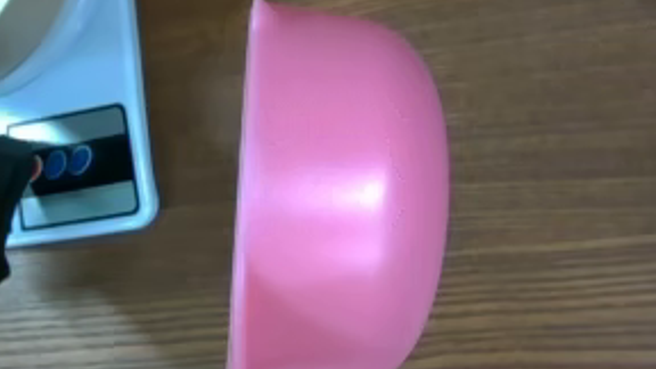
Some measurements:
Query: I need to know if the spot at (67, 149) is closer than 200 mm to the camera. (Y/N)
Result: N.
Query: which one is more distant the spot at (367, 242) or the spot at (636, 183)
Answer in a sentence.
Result: That's the spot at (636, 183).
Query: Between the spot at (536, 320) and the spot at (345, 324), which is further from where the shot was taken? Answer in a sentence.
Result: The spot at (536, 320) is the more distant one.
